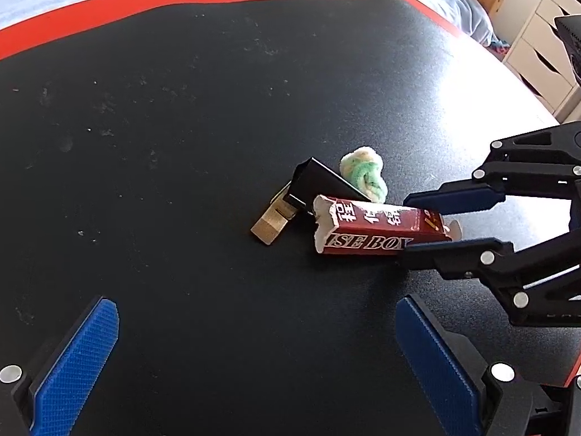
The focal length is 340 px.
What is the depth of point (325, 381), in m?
0.137
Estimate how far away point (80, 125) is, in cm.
19.7
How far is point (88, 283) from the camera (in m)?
0.146
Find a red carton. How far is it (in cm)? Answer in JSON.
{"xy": [350, 228], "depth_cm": 15.6}
